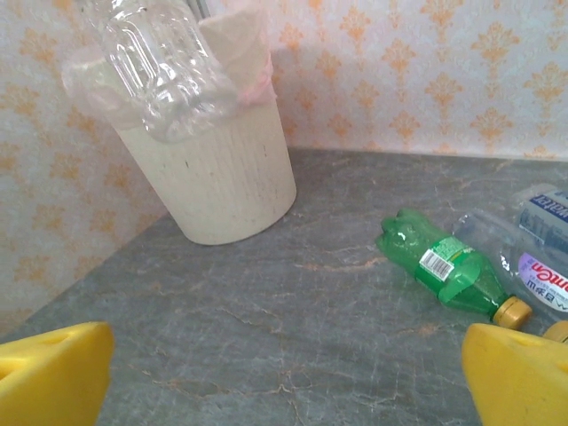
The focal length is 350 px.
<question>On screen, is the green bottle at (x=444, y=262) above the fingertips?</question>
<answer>yes</answer>
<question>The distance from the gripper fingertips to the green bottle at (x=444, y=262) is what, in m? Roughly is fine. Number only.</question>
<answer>0.28</answer>
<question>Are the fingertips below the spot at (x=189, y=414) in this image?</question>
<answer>no</answer>
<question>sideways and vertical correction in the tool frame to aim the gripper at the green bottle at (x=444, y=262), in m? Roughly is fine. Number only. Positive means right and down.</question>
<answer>[0.15, 0.12]</answer>
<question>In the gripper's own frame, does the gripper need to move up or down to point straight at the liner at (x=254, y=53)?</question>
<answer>up</answer>
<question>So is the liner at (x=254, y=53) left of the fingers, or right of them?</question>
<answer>left</answer>
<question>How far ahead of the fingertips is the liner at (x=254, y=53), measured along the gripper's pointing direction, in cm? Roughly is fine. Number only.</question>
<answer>42</answer>
